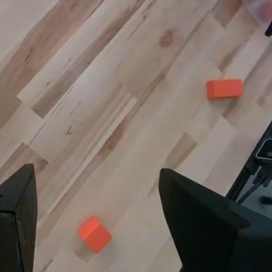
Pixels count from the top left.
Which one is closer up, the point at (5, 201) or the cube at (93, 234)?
The point at (5, 201) is closer to the camera.

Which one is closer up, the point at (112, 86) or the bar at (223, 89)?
The point at (112, 86) is closer to the camera.

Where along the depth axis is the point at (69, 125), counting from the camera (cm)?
32.3cm, roughly.

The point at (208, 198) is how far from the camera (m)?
Around 0.081m.

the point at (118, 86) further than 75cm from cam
No

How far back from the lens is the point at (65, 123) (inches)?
It's 12.6in away.

